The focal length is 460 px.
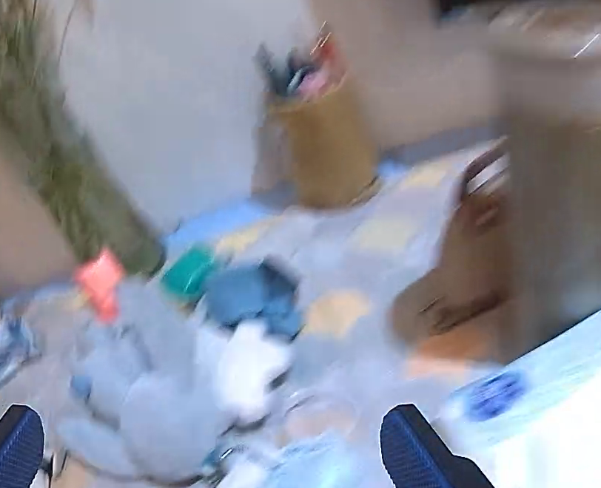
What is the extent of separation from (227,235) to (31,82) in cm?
25.3

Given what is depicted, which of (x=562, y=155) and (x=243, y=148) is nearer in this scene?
(x=562, y=155)

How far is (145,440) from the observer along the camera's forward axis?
247 mm

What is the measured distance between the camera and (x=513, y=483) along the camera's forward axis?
167 millimetres

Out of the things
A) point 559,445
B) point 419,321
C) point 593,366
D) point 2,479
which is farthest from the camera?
point 419,321

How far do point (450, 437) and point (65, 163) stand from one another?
1.320 ft

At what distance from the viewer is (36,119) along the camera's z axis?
360mm

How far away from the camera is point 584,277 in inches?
8.49

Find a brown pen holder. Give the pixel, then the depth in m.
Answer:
(326, 146), 0.415 m

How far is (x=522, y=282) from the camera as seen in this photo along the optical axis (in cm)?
25.3

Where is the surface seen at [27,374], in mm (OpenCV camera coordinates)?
(-275, 132, 390)

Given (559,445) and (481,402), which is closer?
(559,445)

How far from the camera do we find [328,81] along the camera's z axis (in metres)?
0.40

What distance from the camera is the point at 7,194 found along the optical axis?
466mm

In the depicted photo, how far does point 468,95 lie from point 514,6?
0.548 feet

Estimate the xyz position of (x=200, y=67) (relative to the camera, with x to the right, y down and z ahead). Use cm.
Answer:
(-9.6, -18.4, 44.0)

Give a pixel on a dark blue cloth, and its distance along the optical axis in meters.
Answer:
(256,297), 0.336 meters

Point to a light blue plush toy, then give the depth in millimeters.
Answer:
[145, 404], 255 millimeters

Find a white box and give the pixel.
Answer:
[589, 404]

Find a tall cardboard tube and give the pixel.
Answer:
[567, 175]

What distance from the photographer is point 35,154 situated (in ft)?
1.25

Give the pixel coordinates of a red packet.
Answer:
(101,282)

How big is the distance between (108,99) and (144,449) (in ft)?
1.17
